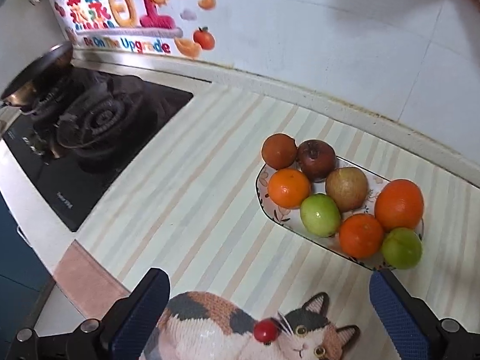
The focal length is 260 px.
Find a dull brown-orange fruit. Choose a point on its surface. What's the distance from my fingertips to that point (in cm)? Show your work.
Where the fingertips would meet: pixel (267, 263), depth ~ 13.1 cm
Dull brown-orange fruit: pixel (279, 150), depth ~ 38.6 cm
Forward = object depth - fingertip depth = 38.6 - 13.1 = 25.5 cm
Right of the fingertips ~ 1.7 cm
Down from the fingertips ~ -10.1 cm
Straight-line distance = sqrt(forward**2 + right**2 + down**2) = sqrt(25.5**2 + 1.7**2 + (-10.1)**2) = 27.5 cm
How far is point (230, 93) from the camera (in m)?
0.568
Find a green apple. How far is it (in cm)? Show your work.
Position in the image: (320, 214)
Edge pixels: (310, 195), (330, 235)
Apparent span = sqrt((330 - 310)**2 + (235 - 195)**2) = 45 px
True span ~ 6.1 cm
Depth = focal length * true span / apparent span = 260 * 6.1 / 45 = 35.2 cm
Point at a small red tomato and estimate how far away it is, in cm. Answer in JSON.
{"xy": [265, 330], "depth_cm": 30.3}
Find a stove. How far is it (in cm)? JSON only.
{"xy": [76, 138], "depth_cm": 47.4}
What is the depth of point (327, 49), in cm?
40.7
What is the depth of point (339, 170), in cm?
37.5
